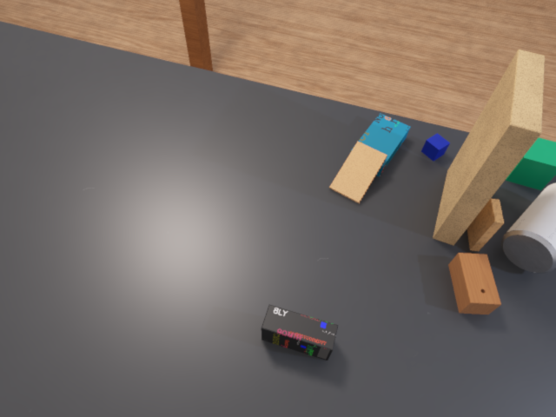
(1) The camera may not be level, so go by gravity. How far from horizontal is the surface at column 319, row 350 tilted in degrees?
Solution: 89°.
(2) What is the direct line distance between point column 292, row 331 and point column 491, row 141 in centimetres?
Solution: 29.0 cm.
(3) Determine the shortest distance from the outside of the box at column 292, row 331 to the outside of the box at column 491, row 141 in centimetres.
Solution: 20.0 cm.
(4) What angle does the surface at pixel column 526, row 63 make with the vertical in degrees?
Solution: 90°.
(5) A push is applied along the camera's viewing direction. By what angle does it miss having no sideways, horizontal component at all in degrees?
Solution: 35°.
